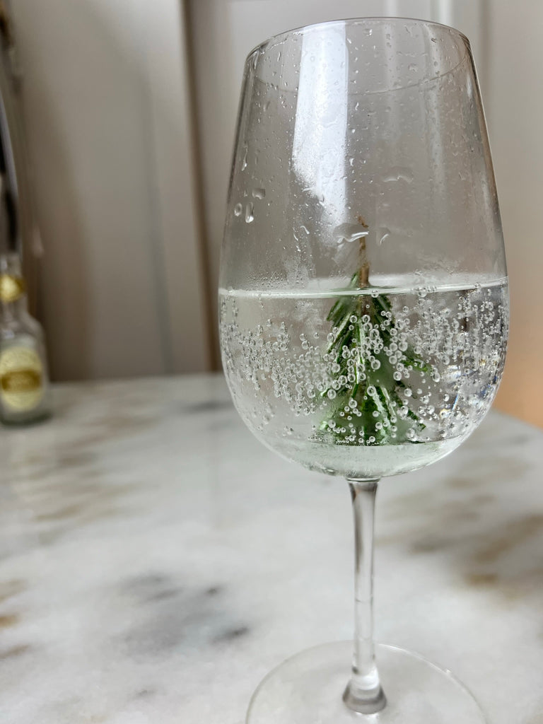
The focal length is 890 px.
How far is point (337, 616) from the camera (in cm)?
35.3
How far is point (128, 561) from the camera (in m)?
0.399
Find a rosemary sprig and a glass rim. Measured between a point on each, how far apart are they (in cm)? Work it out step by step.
Rosemary sprig: at (368, 370), depth ≈ 26.0 cm
Glass rim: at (352, 22), depth ≈ 26.1 cm
Difference in the image plane ≈ 10.3 cm
Depth difference = 26.1 - 26.0 = 0.1 cm
Straight-line distance = √(difference in the image plane² + depth difference²) = √(10.3² + 0.1²) = 10.3 cm
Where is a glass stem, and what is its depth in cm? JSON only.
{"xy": [365, 653], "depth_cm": 30.3}
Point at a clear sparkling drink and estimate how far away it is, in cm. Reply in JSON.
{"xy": [365, 370], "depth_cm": 26.0}
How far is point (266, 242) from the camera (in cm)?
27.4
